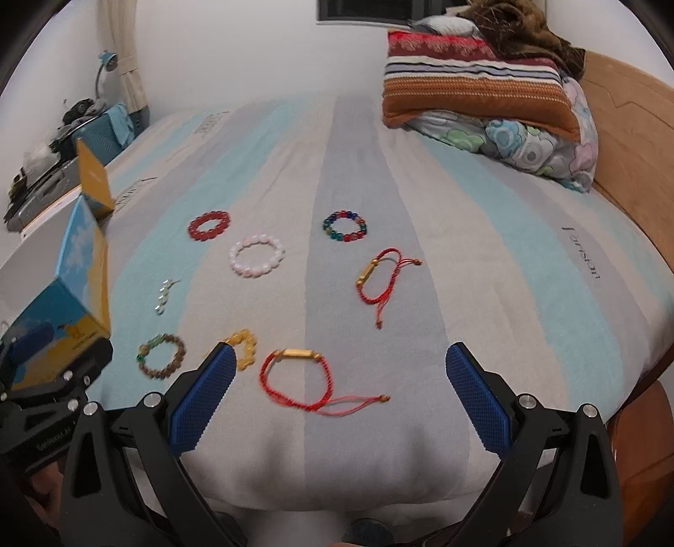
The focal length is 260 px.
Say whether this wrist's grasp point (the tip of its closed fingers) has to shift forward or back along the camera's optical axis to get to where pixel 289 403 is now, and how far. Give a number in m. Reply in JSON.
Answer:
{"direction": "forward", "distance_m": 0.072}

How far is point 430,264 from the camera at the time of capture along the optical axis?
1.048ft

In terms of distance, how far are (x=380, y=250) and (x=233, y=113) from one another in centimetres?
103.2

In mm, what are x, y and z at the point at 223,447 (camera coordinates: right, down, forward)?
(-104, 148, 169)

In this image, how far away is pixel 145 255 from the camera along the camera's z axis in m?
0.32

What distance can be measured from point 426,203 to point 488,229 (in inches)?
4.60

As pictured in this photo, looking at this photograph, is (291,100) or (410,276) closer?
(410,276)

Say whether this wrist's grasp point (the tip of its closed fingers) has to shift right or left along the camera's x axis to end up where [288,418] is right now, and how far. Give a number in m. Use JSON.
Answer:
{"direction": "left", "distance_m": 0.048}

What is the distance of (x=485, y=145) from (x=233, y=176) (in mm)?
739

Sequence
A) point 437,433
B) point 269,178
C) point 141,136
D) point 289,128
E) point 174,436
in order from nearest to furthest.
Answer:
point 174,436 < point 437,433 < point 269,178 < point 289,128 < point 141,136

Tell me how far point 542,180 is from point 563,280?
47.5cm

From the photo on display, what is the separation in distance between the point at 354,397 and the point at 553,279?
1.117 feet

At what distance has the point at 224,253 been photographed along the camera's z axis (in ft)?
1.06

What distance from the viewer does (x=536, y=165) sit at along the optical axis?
1.873ft

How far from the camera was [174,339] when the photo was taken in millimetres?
233

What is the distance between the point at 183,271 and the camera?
0.985 feet

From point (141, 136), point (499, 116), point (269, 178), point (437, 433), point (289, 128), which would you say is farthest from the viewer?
point (141, 136)

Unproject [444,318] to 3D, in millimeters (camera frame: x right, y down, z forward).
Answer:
(108, 48, 264)

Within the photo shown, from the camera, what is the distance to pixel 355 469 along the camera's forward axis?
16.4cm

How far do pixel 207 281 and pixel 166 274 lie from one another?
0.07m

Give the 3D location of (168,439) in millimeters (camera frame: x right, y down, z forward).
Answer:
(-51, 48, 50)

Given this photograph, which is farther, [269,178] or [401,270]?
[269,178]

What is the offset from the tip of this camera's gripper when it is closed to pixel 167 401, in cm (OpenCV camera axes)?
(-5.8, 0.4, -6.8)

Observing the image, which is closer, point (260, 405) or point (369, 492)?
point (369, 492)

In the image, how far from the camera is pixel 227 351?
100 mm

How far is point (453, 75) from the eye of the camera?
1.882ft

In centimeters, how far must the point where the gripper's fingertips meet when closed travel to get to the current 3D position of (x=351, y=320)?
13.3
